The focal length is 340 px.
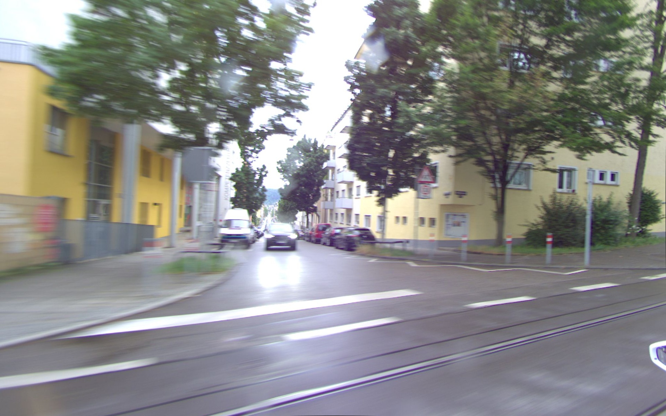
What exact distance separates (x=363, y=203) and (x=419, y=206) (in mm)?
12176

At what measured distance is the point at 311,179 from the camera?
44.8 metres

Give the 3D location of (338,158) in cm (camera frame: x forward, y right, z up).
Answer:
(4670, 33, 678)

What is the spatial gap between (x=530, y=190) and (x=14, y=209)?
66.3ft

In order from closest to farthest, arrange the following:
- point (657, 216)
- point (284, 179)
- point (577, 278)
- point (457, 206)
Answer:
point (577, 278), point (457, 206), point (657, 216), point (284, 179)

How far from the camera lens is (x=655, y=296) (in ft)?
19.9

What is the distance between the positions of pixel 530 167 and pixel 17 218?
20.2 m

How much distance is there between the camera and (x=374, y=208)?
29.0 m

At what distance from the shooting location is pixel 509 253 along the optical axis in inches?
519

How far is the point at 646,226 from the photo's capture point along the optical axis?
19357 millimetres

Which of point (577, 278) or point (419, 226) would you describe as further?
point (419, 226)

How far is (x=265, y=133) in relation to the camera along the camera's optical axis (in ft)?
40.2

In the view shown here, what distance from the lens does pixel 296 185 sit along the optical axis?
47326mm

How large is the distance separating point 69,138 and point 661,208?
30.1m

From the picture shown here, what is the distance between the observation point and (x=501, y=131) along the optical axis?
14.2 m

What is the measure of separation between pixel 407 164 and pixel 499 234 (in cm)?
525

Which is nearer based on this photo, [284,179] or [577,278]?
[577,278]

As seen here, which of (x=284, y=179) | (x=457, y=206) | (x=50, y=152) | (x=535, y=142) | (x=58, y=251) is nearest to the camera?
(x=58, y=251)

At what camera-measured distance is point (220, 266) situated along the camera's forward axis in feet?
31.1

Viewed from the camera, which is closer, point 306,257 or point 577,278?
point 577,278

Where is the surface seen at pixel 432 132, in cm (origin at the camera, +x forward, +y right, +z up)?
(1244, 352, 271)

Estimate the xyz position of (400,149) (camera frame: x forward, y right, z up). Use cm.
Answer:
(1641, 312, 279)

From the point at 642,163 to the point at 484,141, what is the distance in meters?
11.5
